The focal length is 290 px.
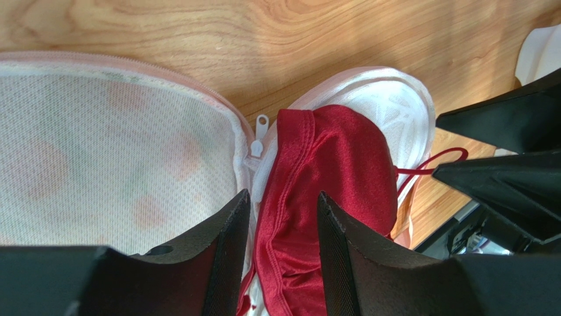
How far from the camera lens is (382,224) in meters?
0.191

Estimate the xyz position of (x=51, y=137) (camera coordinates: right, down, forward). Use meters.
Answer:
(-0.105, -0.011, 0.127)

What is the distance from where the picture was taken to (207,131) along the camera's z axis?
0.165 metres

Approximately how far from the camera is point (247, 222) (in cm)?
13.0

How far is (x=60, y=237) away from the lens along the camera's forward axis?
0.479 ft

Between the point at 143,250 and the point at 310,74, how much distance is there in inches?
6.08

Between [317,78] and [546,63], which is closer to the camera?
[317,78]

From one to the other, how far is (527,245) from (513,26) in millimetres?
331

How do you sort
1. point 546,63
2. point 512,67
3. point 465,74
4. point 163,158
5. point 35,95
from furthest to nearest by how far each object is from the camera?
point 512,67 → point 546,63 → point 465,74 → point 163,158 → point 35,95

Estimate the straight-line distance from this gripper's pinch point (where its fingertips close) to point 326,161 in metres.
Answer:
0.036

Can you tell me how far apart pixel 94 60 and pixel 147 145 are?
0.047 metres

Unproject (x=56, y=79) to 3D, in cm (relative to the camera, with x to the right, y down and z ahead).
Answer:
(-9.5, -3.4, 11.7)

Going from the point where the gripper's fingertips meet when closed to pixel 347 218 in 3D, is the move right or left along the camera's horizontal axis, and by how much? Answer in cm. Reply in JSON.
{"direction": "right", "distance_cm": 2.4}

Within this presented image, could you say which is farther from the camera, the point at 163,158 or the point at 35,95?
the point at 163,158

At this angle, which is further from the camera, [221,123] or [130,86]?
[221,123]

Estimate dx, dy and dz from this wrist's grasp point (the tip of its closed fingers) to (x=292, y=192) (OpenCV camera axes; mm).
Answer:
(6, -1, 17)

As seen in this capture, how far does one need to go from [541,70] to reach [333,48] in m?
0.302

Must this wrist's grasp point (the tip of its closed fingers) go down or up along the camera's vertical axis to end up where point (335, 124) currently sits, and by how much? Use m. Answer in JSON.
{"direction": "up", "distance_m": 0.039}

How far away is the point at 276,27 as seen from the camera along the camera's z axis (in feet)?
0.539

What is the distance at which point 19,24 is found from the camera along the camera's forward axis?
108mm

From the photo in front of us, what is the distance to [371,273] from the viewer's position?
2.22 inches

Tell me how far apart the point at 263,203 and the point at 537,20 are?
0.400m

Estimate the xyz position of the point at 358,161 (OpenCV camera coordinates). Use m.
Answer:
(0.045, 0.000, 0.172)

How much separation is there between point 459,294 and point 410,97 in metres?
0.203

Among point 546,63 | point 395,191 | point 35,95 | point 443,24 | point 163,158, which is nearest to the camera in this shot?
point 35,95

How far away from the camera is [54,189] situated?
0.136 metres

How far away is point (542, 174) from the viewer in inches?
6.48
